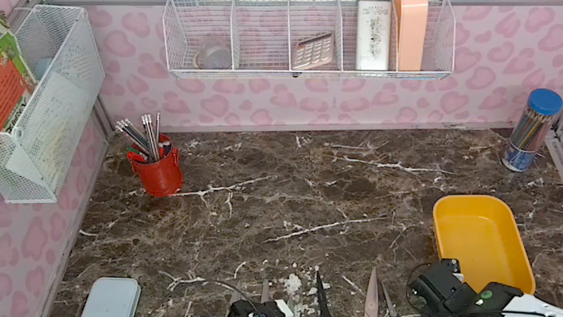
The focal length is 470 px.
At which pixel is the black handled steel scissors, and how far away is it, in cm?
(267, 306), 65.5 cm
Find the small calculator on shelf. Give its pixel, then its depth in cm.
(309, 51), 97.1 cm
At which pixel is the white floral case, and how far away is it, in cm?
(373, 16), 93.9 cm
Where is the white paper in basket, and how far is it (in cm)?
(52, 110), 86.6 cm
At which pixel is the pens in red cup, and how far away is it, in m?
(149, 144), 1.068 m
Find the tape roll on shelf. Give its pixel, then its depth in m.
(218, 56), 0.975 m
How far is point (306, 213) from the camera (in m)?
1.068
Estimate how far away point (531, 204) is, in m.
1.083
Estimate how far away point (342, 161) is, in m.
1.162
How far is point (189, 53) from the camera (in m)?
1.011
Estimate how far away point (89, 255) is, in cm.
100.9
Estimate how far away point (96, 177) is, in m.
1.181
